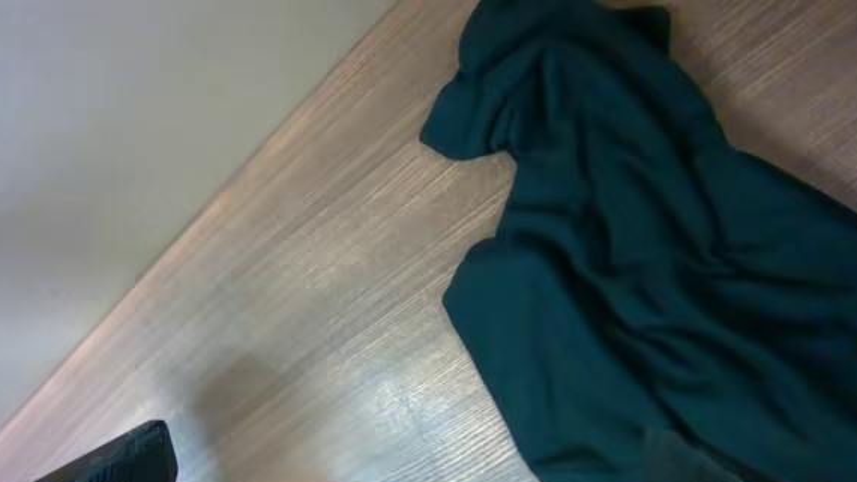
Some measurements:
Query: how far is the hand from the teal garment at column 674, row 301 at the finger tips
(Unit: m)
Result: 0.237 metres
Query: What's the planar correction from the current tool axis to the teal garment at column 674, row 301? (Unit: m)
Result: right by 0.147 metres, then down by 0.062 metres
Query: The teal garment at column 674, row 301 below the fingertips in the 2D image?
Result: no
